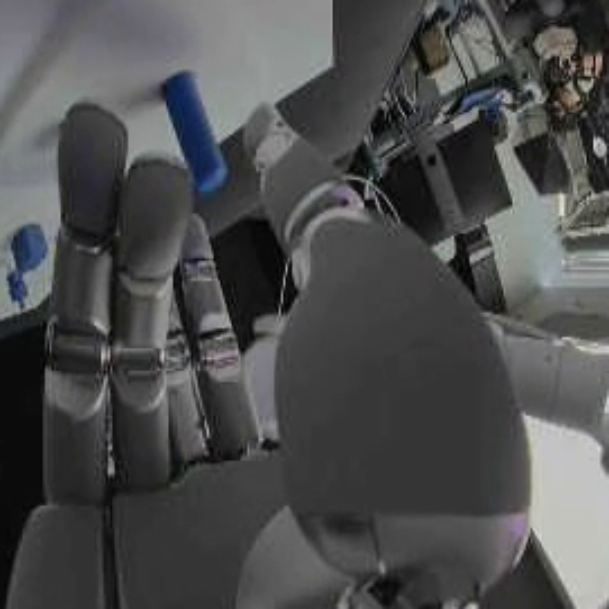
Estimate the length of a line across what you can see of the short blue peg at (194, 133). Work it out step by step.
True size: about 4.7 cm
Endpoints: (174, 74), (214, 189)
Apparent size = sqrt((214 - 174)^2 + (189 - 74)^2) = 122 px
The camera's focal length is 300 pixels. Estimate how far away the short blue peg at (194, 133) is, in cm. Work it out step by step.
Depth = focal length * true size / apparent size = 300 * 4.7 / 122 = 11.6 cm
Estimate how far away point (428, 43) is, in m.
0.91
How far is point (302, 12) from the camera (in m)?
0.13
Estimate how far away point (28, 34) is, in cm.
6.2
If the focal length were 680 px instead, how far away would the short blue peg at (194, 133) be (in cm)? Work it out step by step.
Depth = focal length * true size / apparent size = 680 * 4.7 / 122 = 26.2 cm
